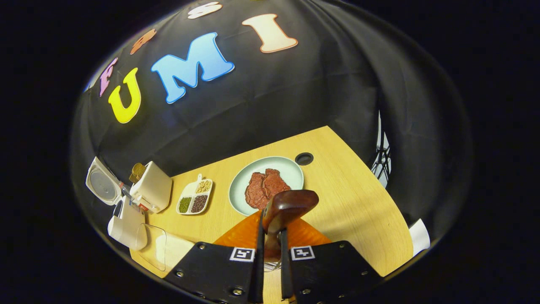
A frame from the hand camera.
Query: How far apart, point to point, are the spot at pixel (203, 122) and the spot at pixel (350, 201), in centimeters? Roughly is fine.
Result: Approximately 62cm.
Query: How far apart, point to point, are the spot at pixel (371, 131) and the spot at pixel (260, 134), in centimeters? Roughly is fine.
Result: Approximately 53cm.
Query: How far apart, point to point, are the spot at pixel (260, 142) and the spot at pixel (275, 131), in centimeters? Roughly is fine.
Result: Approximately 9cm.
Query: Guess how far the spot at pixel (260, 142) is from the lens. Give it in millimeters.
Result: Approximately 634mm.
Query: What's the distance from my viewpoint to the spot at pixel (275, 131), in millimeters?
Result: Approximately 606mm.
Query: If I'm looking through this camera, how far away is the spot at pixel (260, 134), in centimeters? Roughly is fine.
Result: Approximately 61cm.
